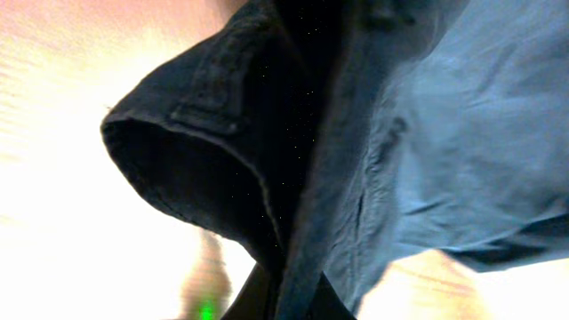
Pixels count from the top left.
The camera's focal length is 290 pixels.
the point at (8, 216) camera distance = 214 millimetres.
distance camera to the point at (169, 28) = 182 millimetres.
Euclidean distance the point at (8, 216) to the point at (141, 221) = 92 millimetres.
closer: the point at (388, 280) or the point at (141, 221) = The point at (141, 221).
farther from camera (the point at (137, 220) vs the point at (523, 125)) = The point at (523, 125).
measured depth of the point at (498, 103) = 277 millimetres.
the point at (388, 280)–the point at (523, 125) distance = 215 millimetres.
